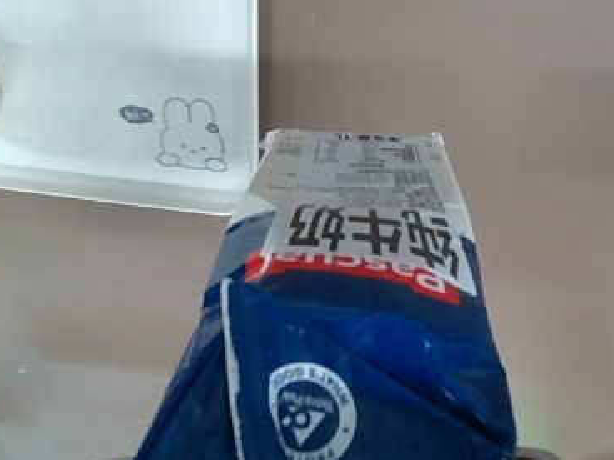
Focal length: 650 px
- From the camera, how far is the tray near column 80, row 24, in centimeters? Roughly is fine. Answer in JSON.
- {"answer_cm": 50}
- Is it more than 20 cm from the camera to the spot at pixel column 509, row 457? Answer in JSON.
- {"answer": false}
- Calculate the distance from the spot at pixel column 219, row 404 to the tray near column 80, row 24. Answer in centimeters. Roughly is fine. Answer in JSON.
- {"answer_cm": 46}
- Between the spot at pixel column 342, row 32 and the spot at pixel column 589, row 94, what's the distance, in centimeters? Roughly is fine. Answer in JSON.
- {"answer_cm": 19}
